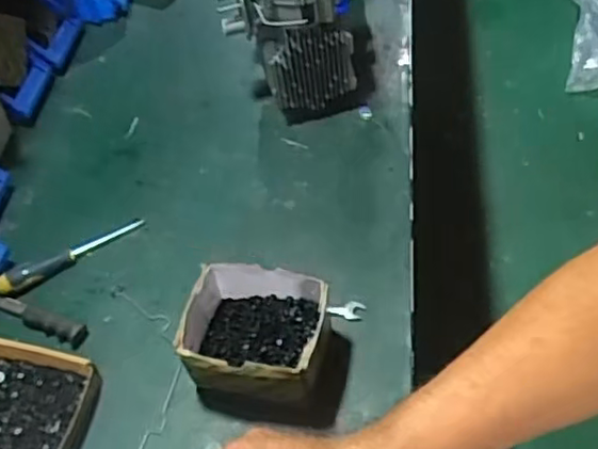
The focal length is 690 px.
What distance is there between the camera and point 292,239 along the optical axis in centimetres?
89.8

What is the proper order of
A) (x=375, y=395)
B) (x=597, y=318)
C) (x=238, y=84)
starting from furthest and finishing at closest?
(x=238, y=84)
(x=375, y=395)
(x=597, y=318)

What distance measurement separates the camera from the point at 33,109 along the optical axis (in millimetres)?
1090

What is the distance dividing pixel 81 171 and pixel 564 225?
1.227 metres

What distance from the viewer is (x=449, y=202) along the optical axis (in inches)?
69.61

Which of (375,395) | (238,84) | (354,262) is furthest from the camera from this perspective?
(238,84)

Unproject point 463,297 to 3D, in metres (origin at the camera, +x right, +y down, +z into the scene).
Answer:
(0.405, 0.177, 1.681)

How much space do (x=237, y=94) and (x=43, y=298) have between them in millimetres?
435

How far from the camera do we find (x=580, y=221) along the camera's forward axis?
1736 mm

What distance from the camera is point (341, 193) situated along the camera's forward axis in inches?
36.99

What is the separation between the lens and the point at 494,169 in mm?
1839

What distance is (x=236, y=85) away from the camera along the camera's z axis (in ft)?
3.677

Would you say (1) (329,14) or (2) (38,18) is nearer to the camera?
(1) (329,14)

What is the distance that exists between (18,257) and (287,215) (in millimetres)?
366

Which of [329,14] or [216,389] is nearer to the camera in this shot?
[216,389]

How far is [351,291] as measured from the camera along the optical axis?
84.2 centimetres

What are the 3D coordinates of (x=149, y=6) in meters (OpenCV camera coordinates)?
(-0.270, -0.396, 1.252)

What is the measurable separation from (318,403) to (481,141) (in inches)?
52.08

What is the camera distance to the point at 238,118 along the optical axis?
1.061 meters

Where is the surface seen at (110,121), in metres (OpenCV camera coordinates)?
(-0.294, -0.163, 1.092)

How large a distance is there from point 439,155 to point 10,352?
130.0 cm

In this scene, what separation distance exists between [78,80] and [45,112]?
0.082m
